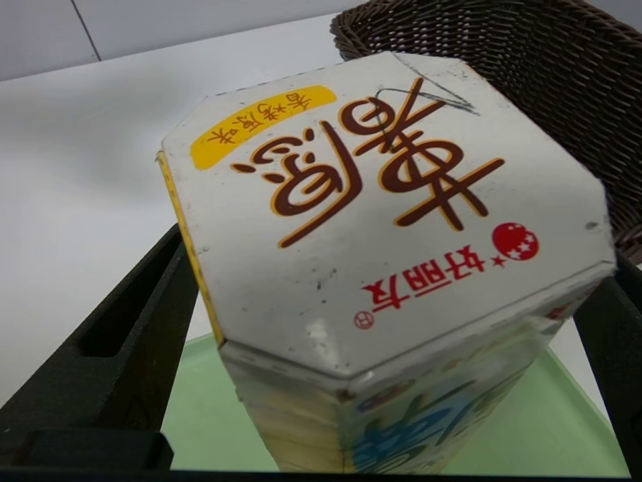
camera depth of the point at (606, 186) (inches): 13.3
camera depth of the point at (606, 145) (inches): 13.1
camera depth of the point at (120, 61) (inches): 21.3
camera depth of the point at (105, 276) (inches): 12.9
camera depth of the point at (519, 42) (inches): 15.5
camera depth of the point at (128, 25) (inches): 20.4
